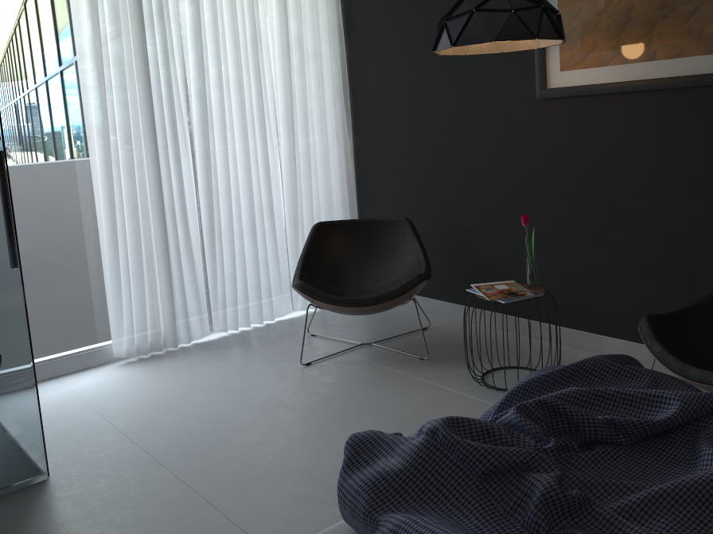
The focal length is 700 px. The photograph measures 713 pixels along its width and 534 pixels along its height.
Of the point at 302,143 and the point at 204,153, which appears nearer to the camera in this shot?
the point at 204,153

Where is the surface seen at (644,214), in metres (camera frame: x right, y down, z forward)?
(1.38, -0.25, 3.34)

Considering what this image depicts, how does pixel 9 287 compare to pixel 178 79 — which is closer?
pixel 9 287

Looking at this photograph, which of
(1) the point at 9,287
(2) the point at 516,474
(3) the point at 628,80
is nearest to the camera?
(2) the point at 516,474

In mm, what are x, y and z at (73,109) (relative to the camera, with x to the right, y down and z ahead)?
(-1573, -878, 3867)

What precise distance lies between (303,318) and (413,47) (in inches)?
75.2

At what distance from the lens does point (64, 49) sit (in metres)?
3.79

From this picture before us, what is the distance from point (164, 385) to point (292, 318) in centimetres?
123

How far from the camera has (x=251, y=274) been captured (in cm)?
459

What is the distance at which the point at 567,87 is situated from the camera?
3482mm

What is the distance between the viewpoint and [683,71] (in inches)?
120

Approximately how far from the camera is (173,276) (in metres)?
4.26

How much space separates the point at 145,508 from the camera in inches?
99.5

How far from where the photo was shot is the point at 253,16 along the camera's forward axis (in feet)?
14.1

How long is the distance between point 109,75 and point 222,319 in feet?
5.31

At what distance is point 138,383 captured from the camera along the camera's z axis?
3.76 m

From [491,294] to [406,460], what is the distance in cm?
190

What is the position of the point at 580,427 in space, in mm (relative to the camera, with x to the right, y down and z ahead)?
(486, 347, 1552)

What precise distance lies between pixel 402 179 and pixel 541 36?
1880 millimetres

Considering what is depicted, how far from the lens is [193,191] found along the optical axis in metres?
4.24

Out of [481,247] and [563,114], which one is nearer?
[563,114]

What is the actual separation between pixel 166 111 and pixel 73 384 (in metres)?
1.61

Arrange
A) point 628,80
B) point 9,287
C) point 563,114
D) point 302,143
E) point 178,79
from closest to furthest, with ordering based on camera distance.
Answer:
point 9,287
point 628,80
point 563,114
point 178,79
point 302,143
